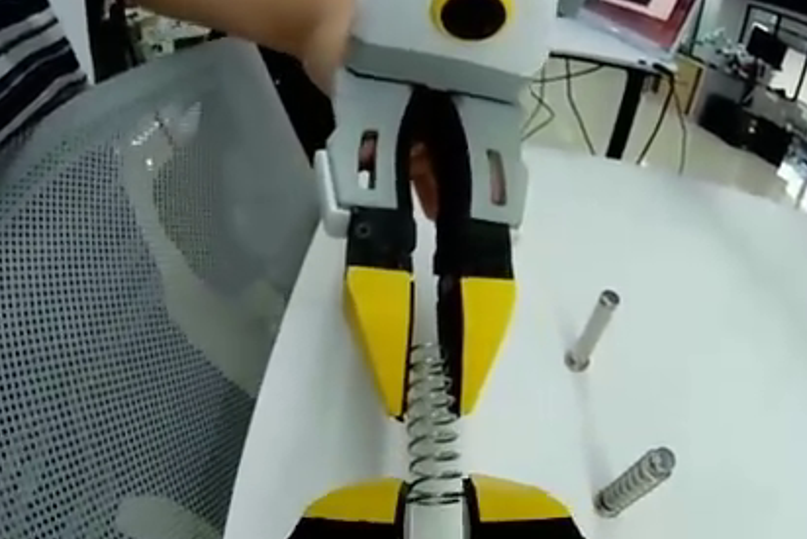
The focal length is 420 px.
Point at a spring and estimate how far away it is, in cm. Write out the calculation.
Pixel: (429, 404)
Endpoints: (406, 425), (453, 423)
Span in the image = √((453 - 406)² + (425 - 423)²) = 47 px
Physical span ≈ 1.5 cm
Depth = focal length × physical span / span in the image = 420 × 1.5 / 47 = 13.4 cm
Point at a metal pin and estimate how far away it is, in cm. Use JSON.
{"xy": [651, 471], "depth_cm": 14.6}
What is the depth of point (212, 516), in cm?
19.2
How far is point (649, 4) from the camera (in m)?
0.443
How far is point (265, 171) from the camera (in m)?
0.307
